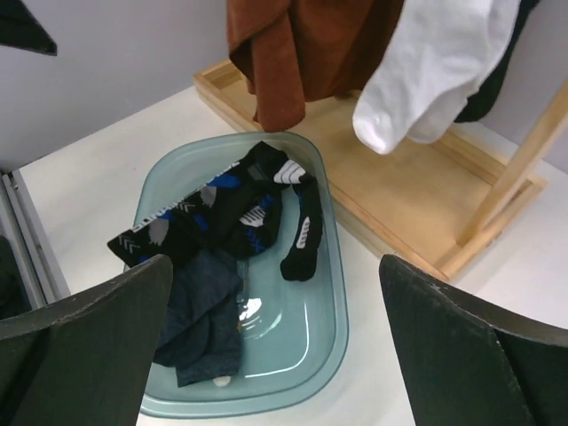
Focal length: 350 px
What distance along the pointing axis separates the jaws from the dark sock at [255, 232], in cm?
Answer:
21.0 centimeters
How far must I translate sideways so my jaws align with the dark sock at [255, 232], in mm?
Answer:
left 35 millimeters
